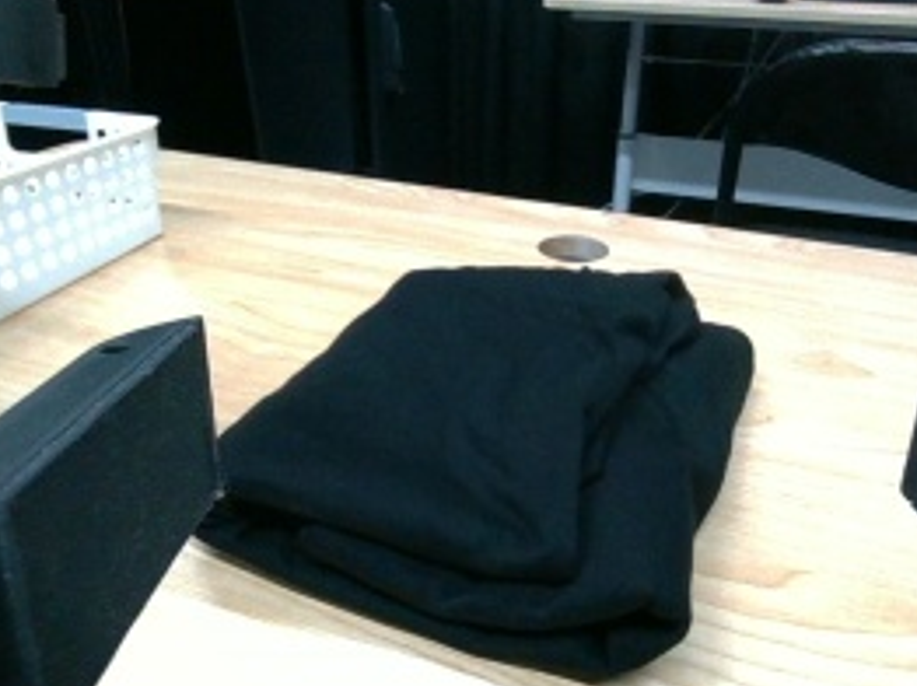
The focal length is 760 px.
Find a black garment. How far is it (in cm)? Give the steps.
Pixel: (474, 470)
Edge pixels: (280, 390), (711, 498)
Apparent span = √((711 - 280)² + (498 - 390)²) = 444 px
Physical span ≈ 16.8 cm
Distance from the camera = focal length × physical span / apparent span = 760 × 16.8 / 444 = 28.8 cm
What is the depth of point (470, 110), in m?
2.275
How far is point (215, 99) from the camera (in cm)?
161.1
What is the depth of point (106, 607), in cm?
7.2
